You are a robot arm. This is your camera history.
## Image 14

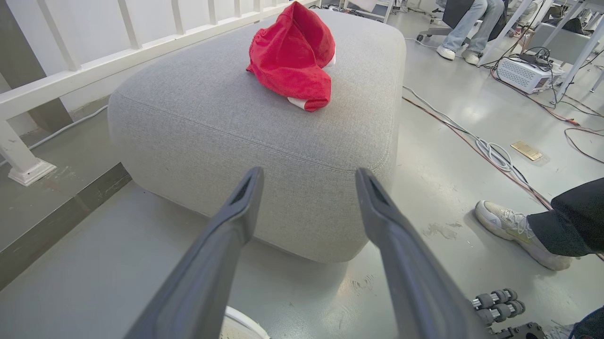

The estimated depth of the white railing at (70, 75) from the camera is 53 centimeters.
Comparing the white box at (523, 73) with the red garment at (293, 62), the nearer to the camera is the red garment.
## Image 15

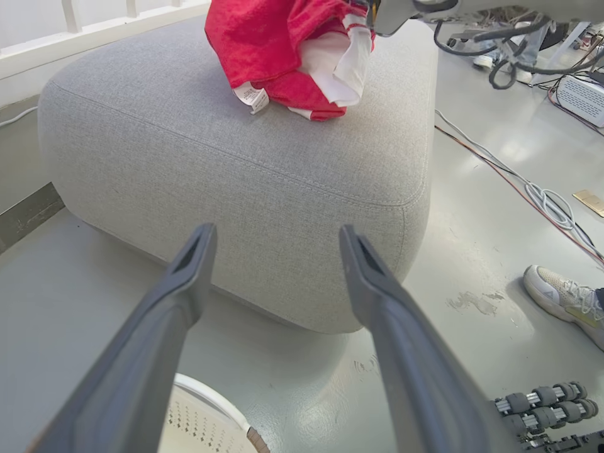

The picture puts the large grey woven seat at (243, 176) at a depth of 32 centimeters.
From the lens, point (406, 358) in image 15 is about 7 centimeters away.
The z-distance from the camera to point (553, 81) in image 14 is 176 centimeters.
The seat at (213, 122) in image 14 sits 36 centimeters from the camera.
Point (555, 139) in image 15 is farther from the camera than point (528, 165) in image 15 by 29 centimeters.
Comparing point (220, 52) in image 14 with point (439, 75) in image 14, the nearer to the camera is point (220, 52) in image 14.
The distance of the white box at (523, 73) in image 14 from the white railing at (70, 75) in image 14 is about 262 centimeters.
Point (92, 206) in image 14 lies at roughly 54 centimeters from the camera.
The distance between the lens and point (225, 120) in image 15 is 34 centimeters.
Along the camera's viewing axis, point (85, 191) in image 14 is 52 centimeters out.
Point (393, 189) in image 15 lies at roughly 34 centimeters from the camera.
